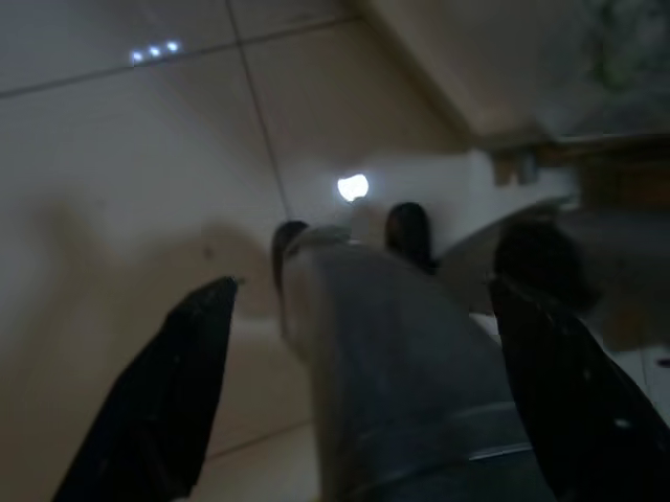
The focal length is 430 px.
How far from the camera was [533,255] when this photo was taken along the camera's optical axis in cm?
33.7

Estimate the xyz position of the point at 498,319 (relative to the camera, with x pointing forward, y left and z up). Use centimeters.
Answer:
(10.8, -4.0, -1.8)

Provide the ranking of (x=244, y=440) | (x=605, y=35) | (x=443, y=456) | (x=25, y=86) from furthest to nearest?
(x=244, y=440)
(x=25, y=86)
(x=605, y=35)
(x=443, y=456)

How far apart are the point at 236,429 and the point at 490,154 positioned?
0.57 m

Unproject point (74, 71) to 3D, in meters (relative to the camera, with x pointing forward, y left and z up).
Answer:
(0.526, 0.331, 0.221)

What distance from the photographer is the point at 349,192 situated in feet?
2.04

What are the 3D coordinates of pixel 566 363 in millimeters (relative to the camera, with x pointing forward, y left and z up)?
(80, -43, -22)

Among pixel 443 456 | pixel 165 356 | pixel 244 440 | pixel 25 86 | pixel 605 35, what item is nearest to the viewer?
pixel 165 356

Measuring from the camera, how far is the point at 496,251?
372 millimetres

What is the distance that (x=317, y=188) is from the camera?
0.61 meters

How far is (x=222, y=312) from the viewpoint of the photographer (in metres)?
0.10

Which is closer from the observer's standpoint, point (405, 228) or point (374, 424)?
point (374, 424)

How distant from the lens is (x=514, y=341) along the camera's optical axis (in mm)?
99

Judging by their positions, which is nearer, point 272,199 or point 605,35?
point 605,35

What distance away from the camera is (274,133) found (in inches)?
23.21

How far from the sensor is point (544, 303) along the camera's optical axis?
91 mm

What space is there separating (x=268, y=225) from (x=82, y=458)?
54.1 cm

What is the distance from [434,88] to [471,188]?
6.61 inches

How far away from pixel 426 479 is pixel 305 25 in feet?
2.02

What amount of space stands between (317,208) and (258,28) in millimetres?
257

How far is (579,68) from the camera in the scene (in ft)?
1.01

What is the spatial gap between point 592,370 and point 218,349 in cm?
7.8

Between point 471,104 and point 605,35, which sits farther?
point 471,104
